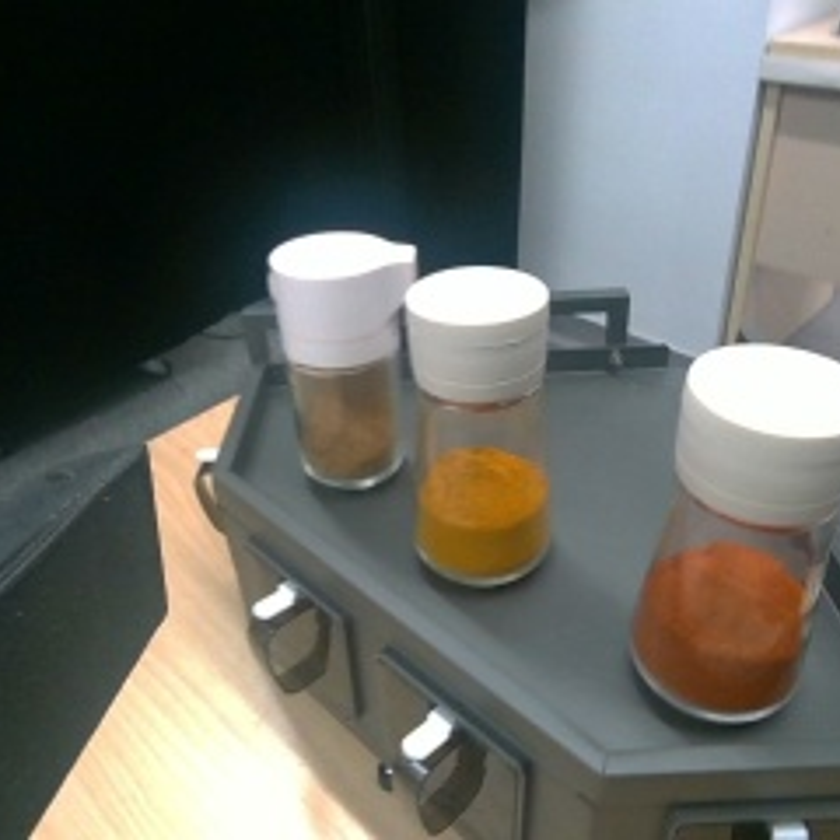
Sweeping your eyes left to right across the picture, which one do you see second, the lid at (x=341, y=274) or the spice jar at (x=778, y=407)?
=> the spice jar
If a loop walks image rows from top to bottom, which of the lid or the spice jar does it hit last?
=> the spice jar
Does the lid fall short of being as far from the camera as the spice jar?
=> no
Which way, right or left in the camera's view, would the lid move if kicked on the side turned away from the spice jar?
=> right
Discarding the one that sits higher in the picture, which of the lid or the spice jar is kept?
=> the spice jar
Suppose a sound pulse were emitted from the camera. Which would it hit sooner, the spice jar or the lid?
=> the spice jar
